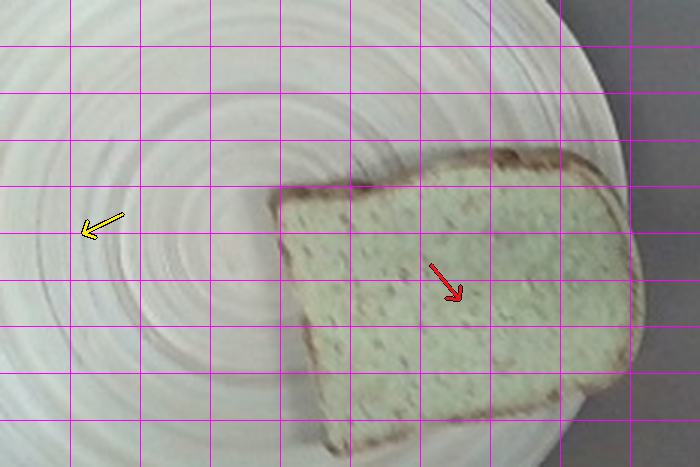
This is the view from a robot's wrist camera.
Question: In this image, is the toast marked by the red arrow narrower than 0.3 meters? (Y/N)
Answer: Y

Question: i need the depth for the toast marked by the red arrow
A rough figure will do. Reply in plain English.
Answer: It's about 0.49 meters away.

